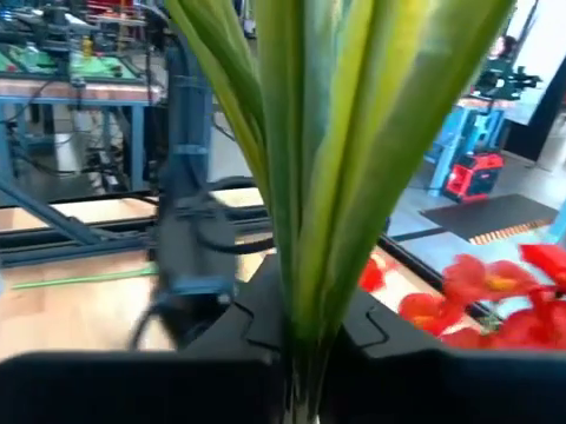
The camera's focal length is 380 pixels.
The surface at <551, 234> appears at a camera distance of 3.02 meters.
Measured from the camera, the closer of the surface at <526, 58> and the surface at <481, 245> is the surface at <481, 245>.
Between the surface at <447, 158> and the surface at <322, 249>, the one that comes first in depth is the surface at <322, 249>.
